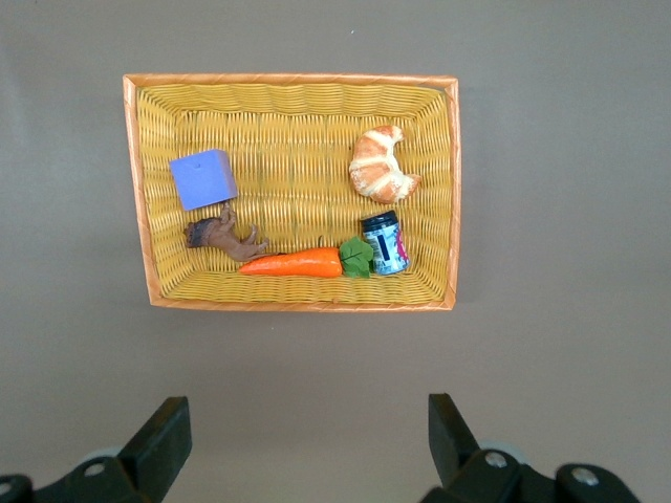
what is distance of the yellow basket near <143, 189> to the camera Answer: 487 millimeters
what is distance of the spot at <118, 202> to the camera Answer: 557 millimeters
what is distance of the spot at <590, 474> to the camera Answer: 94 millimeters
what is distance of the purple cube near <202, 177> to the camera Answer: 488 millimeters
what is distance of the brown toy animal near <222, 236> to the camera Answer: 533 millimeters
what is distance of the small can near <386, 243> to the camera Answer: 511 millimeters
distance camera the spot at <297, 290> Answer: 535 millimeters
